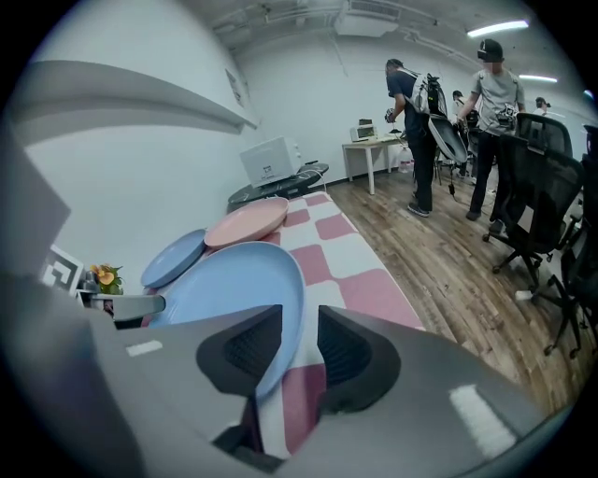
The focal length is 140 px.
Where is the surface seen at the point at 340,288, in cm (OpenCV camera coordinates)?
(4.6, 6.1, 15.6)

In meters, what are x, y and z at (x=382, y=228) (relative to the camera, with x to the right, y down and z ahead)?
(0.795, -0.085, 1.261)

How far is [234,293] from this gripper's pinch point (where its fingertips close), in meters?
0.10

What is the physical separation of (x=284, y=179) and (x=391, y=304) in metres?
0.86

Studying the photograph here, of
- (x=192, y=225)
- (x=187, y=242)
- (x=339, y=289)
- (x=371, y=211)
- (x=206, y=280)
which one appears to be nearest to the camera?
(x=339, y=289)

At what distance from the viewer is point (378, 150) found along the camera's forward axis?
227.0 centimetres

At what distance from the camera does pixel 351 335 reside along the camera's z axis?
66mm

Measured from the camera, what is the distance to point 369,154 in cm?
155.0

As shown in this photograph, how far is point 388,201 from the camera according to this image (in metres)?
1.63

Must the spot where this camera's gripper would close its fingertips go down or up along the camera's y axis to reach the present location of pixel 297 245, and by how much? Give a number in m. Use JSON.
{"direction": "up", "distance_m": 0.038}

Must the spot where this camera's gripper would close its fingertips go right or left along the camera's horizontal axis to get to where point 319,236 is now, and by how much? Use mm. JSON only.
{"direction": "right", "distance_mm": 39}

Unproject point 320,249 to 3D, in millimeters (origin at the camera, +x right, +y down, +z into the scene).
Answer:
(31, 21, 223)

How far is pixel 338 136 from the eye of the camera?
214.8 centimetres

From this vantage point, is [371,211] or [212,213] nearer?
[212,213]

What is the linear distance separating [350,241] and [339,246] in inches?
0.82

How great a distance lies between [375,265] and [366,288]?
0.119 ft

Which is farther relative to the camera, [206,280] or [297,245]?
[297,245]

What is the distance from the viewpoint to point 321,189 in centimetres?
256.0

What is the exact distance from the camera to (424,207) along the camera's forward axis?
1.16 meters

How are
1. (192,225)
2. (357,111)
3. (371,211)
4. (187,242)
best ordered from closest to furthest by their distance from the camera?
(187,242)
(192,225)
(371,211)
(357,111)

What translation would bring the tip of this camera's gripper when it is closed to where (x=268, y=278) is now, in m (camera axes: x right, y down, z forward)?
(-0.032, -0.003, 0.055)

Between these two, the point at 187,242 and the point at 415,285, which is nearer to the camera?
the point at 187,242

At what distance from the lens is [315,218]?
315 mm

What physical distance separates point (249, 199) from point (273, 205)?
36.3 cm

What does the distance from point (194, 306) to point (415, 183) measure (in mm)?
2781

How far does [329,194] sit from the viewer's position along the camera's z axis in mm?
2295

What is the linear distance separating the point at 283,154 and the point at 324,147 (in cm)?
198.4
